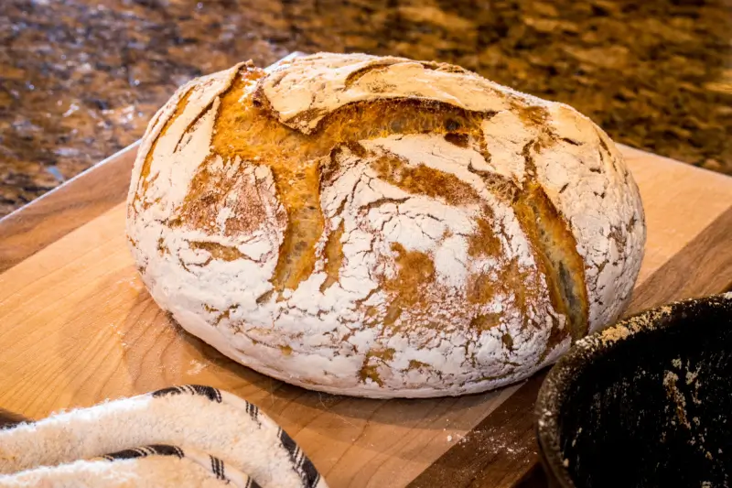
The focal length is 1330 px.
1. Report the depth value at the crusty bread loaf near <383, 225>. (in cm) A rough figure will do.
Estimated at 61 centimeters.
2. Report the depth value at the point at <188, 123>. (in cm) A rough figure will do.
Estimated at 66 centimeters.
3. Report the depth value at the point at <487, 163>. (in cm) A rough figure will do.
Estimated at 63 centimeters.
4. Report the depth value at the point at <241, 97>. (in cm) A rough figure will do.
Estimated at 67 centimeters.
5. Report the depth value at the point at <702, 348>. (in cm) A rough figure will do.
Estimated at 51 centimeters.
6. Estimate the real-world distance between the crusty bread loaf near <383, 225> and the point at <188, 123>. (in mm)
I'd say 124 millimeters.
